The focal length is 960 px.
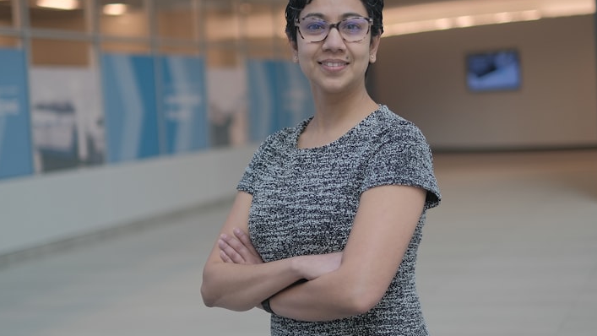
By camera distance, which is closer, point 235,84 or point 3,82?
point 3,82

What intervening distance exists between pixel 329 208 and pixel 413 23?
27.0m

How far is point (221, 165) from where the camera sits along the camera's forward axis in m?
17.1

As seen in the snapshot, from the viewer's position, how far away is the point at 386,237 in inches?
80.7

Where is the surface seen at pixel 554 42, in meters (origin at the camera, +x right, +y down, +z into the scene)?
(7.12, -3.49, 26.54)

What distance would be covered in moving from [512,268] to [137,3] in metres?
8.05

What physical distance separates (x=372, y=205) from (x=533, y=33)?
84.6 feet

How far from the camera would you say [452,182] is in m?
19.3

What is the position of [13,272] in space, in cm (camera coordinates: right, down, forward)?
(-323, 118, 1093)

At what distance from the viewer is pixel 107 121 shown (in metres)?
14.1

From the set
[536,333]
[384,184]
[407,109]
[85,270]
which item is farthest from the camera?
[407,109]

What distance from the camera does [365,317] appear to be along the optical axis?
7.08ft

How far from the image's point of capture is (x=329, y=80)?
220 cm

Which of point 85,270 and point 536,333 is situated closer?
point 536,333

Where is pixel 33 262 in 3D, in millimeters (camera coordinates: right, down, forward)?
(-3184, 1141, 11557)

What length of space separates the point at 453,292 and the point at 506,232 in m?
3.79

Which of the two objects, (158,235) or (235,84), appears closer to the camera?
(158,235)

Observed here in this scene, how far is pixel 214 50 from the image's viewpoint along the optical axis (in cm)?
1738

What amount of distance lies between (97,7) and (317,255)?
12.4 m

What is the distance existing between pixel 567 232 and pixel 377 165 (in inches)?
393

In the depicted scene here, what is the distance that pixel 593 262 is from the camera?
31.0ft

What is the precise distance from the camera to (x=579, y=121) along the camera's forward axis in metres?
26.3

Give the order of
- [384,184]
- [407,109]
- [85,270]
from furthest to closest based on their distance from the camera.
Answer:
[407,109] → [85,270] → [384,184]
